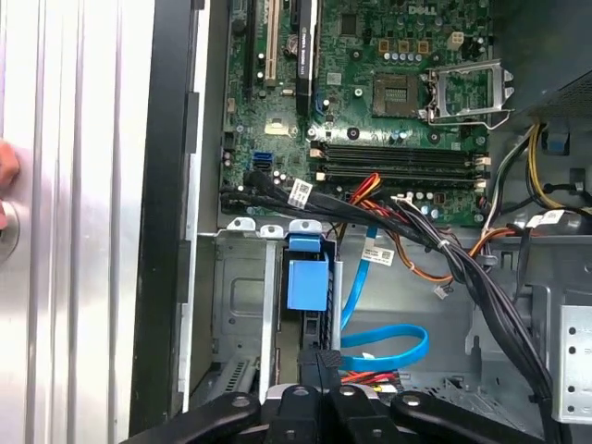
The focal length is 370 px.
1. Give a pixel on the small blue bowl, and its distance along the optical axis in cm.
no small blue bowl in this image
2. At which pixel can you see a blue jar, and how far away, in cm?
not visible
